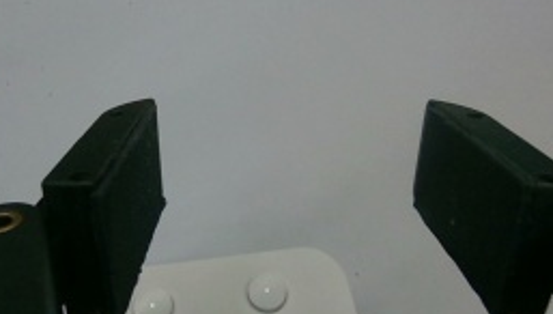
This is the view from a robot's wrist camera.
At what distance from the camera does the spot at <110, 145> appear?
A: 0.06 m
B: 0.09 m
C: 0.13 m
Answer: B
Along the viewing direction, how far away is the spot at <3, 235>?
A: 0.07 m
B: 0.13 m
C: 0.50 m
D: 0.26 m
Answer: A
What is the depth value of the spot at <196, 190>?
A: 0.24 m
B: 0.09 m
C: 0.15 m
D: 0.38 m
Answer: A
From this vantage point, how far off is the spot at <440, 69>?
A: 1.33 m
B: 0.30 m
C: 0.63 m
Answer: B
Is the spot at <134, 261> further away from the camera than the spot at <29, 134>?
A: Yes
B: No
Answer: B
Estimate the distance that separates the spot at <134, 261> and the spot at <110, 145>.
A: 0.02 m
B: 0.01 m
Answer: A
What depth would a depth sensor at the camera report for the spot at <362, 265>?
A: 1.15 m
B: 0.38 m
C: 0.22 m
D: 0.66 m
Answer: C
